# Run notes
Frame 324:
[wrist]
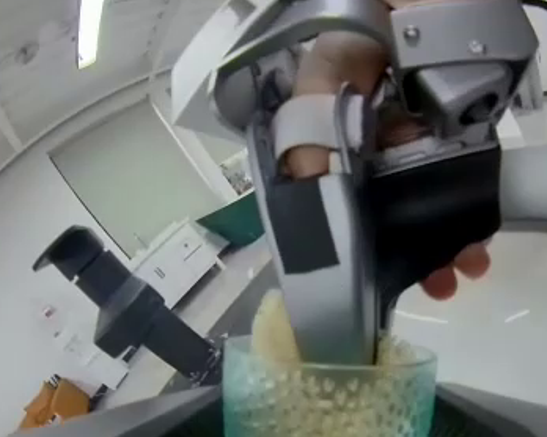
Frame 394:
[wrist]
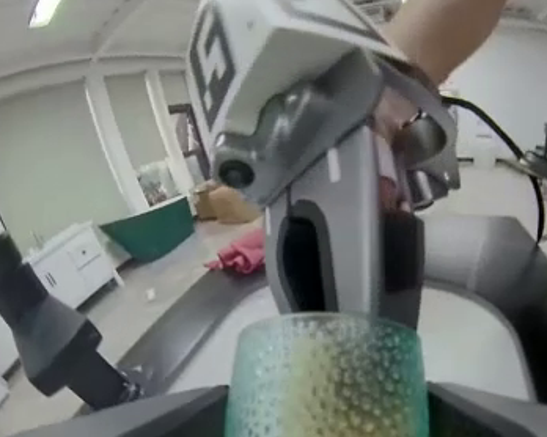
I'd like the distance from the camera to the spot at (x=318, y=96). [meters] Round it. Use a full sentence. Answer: The camera is separated from the spot at (x=318, y=96) by 0.1 m.
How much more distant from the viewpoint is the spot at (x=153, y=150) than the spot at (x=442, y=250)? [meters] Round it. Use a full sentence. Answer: With the spot at (x=442, y=250) set to zero depth, the spot at (x=153, y=150) sits at 3.4 m.
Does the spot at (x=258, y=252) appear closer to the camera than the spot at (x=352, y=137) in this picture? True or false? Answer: false
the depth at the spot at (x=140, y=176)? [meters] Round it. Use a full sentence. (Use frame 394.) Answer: The distance from the camera to the spot at (x=140, y=176) comes out to 3.5 m.
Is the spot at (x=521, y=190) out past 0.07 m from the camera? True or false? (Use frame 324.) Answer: true
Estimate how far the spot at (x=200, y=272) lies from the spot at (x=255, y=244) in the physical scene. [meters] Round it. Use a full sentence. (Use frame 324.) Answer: Between the spot at (x=255, y=244) and the spot at (x=200, y=272), the distance is 0.8 m.
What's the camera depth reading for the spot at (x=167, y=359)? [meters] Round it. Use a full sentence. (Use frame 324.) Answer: Judging by eye, the spot at (x=167, y=359) is 0.2 m from the camera.
